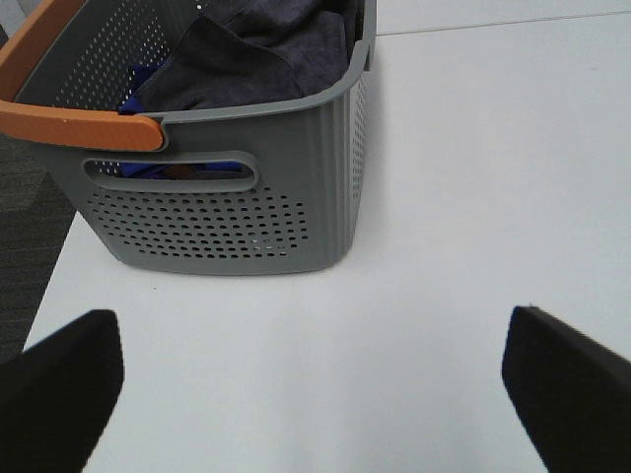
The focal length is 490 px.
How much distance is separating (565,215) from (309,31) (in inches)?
12.32

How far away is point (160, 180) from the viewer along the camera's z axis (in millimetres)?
341

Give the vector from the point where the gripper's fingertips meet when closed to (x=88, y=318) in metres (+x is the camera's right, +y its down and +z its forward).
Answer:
(-0.050, -0.009, -0.012)

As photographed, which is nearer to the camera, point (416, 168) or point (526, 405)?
point (526, 405)

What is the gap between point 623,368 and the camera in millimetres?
89

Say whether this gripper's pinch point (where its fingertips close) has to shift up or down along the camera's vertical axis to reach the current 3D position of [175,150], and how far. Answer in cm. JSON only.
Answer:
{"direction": "up", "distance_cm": 7.3}

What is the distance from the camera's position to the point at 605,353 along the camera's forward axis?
0.311ft

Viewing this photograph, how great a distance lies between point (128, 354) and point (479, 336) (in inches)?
11.02

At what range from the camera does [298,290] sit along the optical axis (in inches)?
16.63

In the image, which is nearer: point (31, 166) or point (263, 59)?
point (263, 59)

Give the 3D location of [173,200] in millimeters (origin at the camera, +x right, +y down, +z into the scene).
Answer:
(-102, -11, 354)

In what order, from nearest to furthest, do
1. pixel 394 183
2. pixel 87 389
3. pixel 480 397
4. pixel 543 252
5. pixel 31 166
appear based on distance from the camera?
pixel 87 389 → pixel 480 397 → pixel 543 252 → pixel 394 183 → pixel 31 166

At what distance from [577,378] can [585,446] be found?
0.012m

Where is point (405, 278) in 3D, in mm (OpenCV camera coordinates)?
(79, 55, 420)

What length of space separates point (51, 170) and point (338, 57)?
29.5 centimetres

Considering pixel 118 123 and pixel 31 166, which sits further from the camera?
pixel 31 166

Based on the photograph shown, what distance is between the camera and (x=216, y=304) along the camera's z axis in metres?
0.421

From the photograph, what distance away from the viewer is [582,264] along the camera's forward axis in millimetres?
412

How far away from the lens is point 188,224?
37.8 centimetres

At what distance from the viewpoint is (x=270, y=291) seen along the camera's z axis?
42.4cm

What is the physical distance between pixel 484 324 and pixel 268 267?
0.181 m

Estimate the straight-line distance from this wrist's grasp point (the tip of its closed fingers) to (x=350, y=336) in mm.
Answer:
278

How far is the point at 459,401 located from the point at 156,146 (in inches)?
10.62

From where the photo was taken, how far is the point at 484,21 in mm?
685

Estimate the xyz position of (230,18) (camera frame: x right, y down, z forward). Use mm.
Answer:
(-84, -198, 492)

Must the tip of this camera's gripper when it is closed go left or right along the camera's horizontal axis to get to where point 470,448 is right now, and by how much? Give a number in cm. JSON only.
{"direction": "right", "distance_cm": 10.5}

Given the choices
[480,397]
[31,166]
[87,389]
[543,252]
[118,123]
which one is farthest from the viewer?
[31,166]
